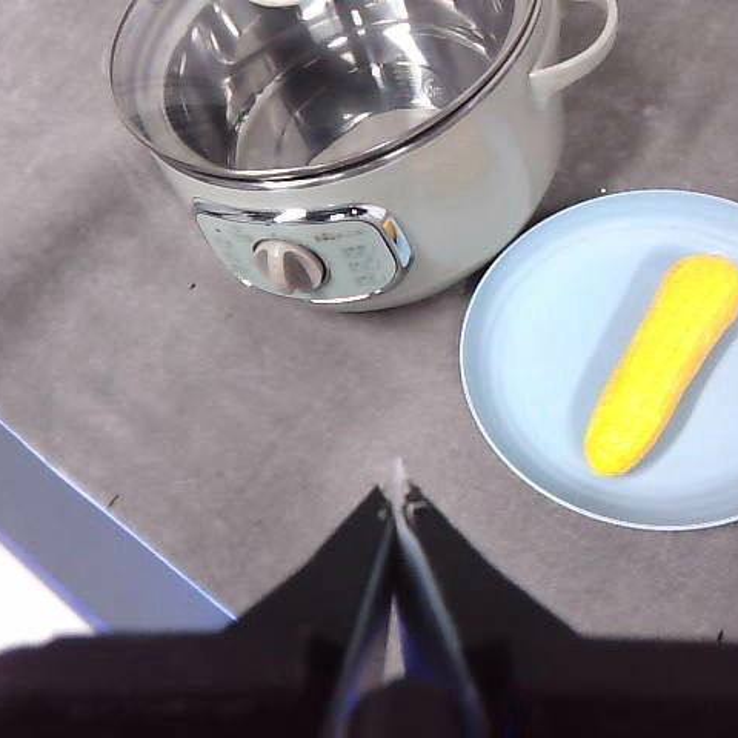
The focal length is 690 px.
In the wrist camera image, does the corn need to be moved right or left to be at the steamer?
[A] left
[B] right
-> [A] left
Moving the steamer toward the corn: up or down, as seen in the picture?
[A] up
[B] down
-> [B] down
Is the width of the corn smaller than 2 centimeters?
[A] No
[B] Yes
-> [A] No
